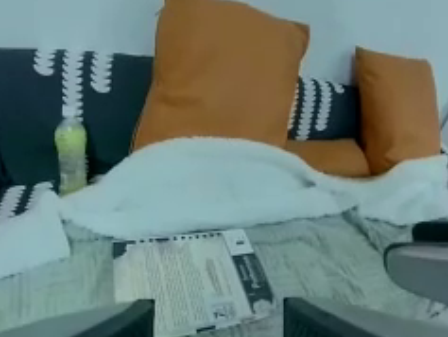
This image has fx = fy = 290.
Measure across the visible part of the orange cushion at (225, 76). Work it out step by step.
True span ~ 32.0 cm
Opposite edges: (154, 62), (293, 90)
Span in pixels = sqrt((293 - 154)**2 + (90 - 62)**2) = 142 px
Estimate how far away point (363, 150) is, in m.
0.900
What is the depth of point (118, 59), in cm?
63.1
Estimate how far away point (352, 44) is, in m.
0.853
